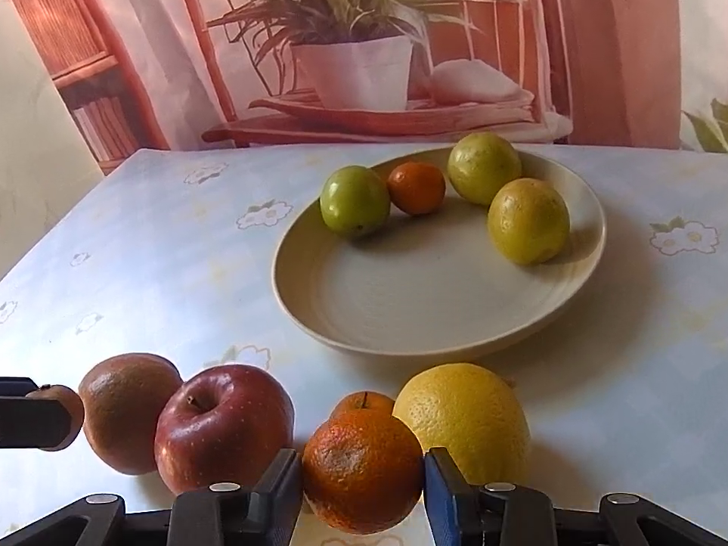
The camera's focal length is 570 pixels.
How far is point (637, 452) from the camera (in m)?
0.219
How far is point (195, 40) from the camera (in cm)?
59.8
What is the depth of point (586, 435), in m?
0.233
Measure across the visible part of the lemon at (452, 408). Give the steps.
Real size: about 5.4 cm
Edges: (409, 379), (526, 457)
Size in the image = sqrt((526 - 409)^2 + (457 - 379)^2) = 141 px
